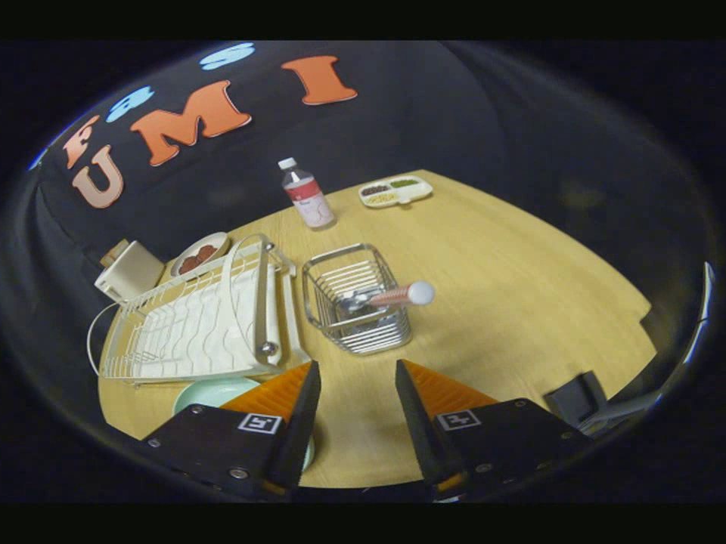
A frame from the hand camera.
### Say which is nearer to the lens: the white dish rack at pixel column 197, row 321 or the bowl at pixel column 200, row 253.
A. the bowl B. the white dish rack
B

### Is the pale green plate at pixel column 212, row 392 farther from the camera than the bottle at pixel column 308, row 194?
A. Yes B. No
B

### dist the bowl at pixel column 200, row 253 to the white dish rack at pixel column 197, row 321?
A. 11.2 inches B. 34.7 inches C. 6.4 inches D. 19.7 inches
A

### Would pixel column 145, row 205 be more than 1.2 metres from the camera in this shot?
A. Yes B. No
B

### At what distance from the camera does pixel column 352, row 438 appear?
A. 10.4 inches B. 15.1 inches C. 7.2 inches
C

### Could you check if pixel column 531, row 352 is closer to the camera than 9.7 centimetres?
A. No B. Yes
A

